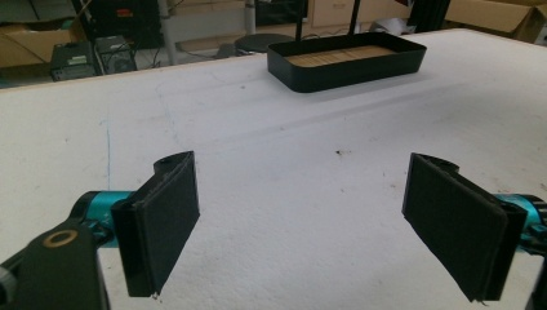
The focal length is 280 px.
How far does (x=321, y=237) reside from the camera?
167 millimetres

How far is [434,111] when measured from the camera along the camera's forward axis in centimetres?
29.5

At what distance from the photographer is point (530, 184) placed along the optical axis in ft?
0.67

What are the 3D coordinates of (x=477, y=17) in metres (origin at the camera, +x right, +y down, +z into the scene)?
(1.140, -0.759, 1.535)

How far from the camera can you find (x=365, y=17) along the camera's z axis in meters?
2.94

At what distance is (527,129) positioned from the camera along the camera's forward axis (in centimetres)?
26.9

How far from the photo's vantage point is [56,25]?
2.13 metres

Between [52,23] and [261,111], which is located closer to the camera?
[261,111]

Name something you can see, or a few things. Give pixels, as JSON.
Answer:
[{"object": "tray", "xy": [351, 57]}]

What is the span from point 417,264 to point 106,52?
1.72 metres

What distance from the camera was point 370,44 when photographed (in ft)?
1.46

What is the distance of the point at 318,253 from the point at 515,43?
616mm

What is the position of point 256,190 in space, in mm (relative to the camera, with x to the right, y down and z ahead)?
(-11, 26, 198)

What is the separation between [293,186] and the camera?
0.662 feet

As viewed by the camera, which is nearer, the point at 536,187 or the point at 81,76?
the point at 536,187

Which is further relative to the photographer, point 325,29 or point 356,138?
point 325,29

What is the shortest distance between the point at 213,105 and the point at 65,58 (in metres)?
1.44

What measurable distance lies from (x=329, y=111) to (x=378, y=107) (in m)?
0.06
